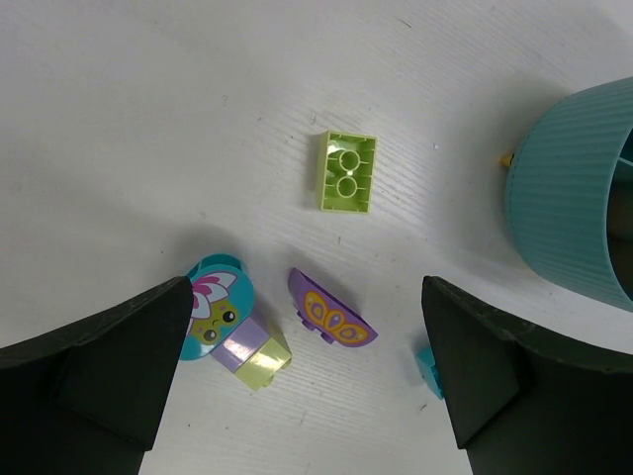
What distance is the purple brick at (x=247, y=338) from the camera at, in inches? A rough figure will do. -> 9 inches
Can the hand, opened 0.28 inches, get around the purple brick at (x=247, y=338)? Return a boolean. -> False
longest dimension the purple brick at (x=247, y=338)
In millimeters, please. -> 35 millimeters
